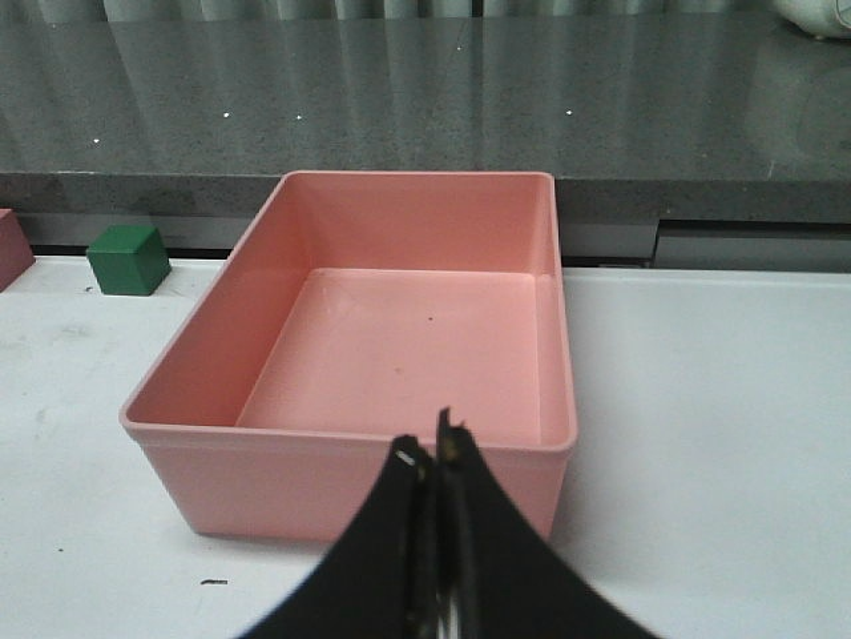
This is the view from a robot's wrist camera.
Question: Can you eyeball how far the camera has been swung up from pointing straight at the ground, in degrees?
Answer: 52

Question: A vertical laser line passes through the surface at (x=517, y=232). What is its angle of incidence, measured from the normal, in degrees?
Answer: 89

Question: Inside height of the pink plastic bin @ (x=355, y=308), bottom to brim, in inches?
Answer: 4

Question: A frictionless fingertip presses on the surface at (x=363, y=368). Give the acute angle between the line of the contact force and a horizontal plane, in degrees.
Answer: 89

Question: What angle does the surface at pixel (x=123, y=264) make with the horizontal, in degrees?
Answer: 88

